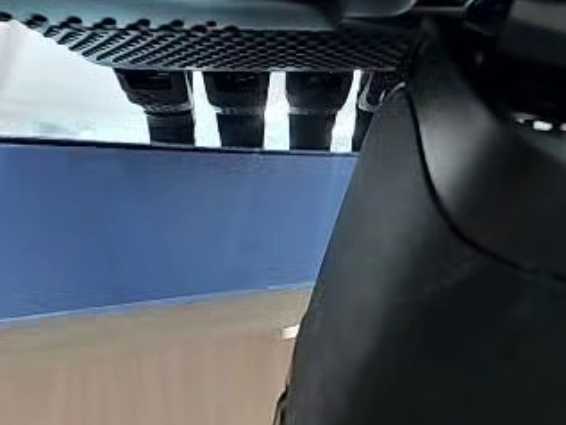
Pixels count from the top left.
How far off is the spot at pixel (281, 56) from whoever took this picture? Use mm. The camera is 82mm from the spot at pixel (281, 56).
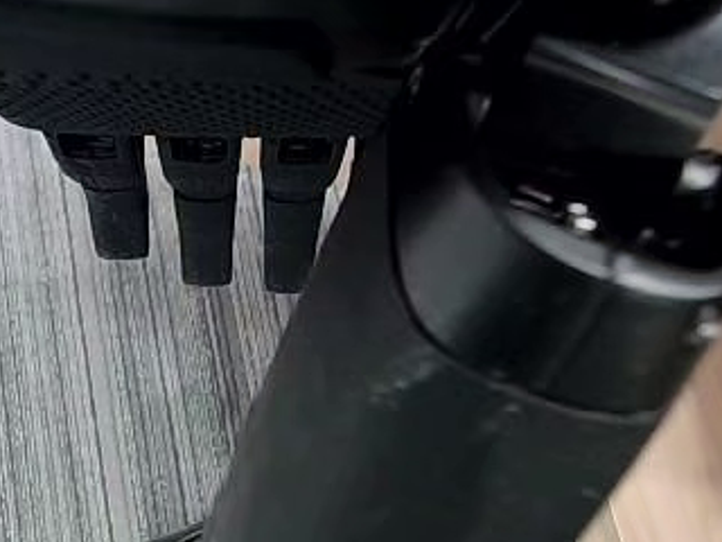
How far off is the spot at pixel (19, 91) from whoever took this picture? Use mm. The camera is 71mm from the spot at pixel (19, 91).
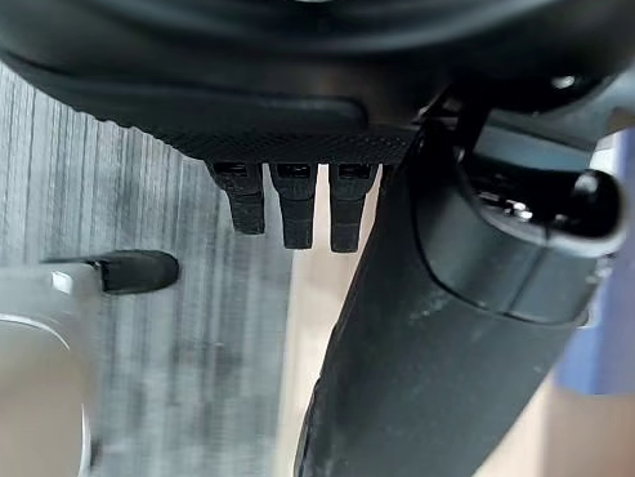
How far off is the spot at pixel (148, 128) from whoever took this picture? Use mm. The camera is 68mm from the spot at pixel (148, 128).
